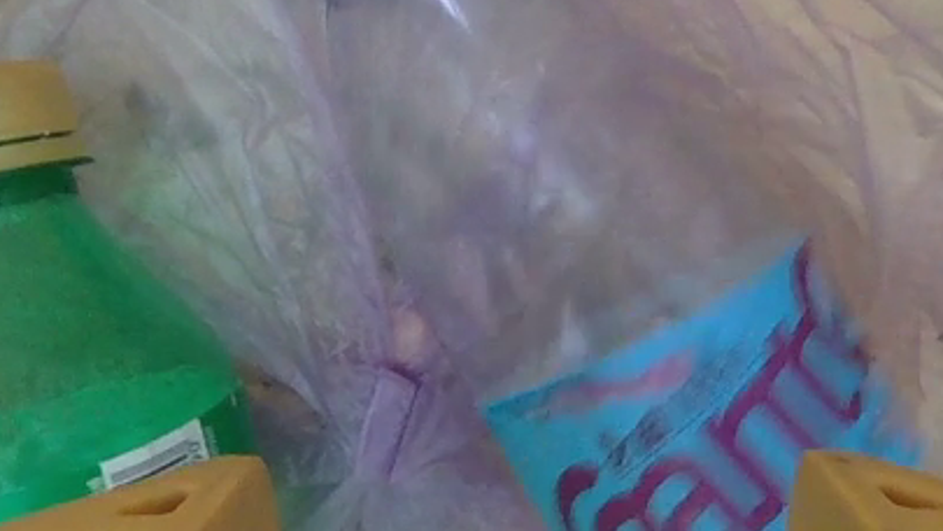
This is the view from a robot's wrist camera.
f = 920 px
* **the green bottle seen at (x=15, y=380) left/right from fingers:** Left 75 millimetres
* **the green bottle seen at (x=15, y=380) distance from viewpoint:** 133 millimetres
